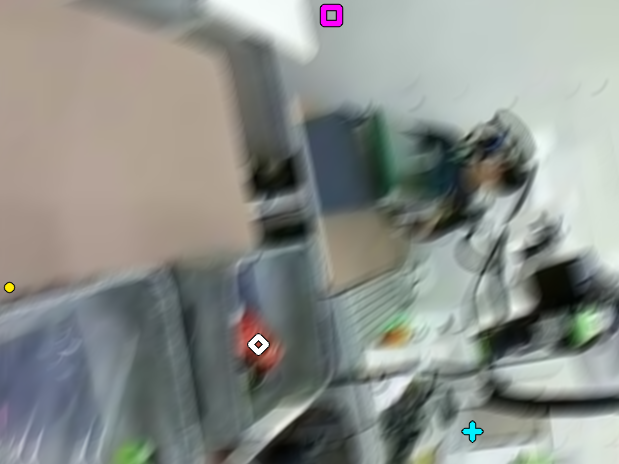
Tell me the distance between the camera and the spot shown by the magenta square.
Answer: 149.5 inches.
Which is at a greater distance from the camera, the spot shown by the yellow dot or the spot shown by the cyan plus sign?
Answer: The spot shown by the cyan plus sign.
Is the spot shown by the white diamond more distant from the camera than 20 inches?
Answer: Yes.
